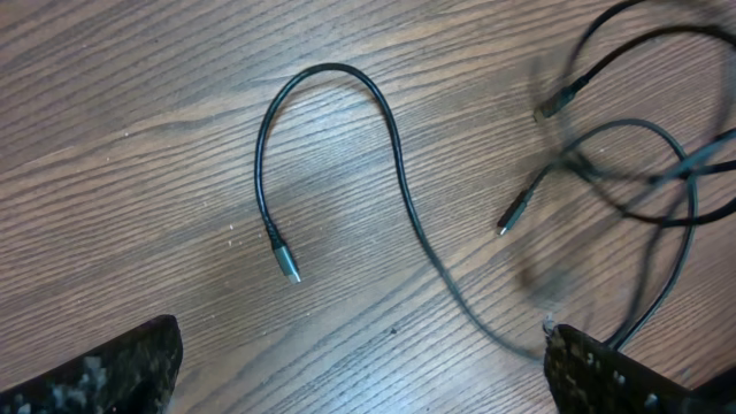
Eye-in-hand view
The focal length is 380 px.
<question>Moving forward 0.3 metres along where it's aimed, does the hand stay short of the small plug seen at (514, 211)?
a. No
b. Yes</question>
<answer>a</answer>
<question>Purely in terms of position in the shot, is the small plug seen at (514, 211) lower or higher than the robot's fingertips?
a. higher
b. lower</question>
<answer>a</answer>
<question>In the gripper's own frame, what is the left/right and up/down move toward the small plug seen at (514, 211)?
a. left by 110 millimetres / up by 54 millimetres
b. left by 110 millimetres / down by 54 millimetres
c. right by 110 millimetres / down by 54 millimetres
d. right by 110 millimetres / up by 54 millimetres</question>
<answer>c</answer>
